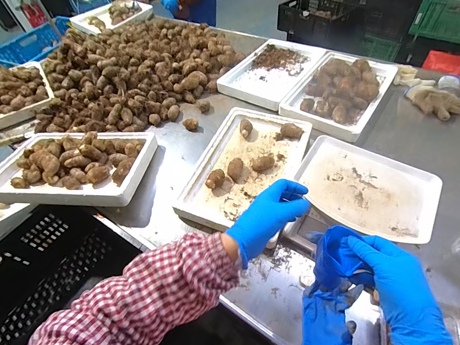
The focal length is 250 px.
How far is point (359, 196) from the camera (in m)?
0.57
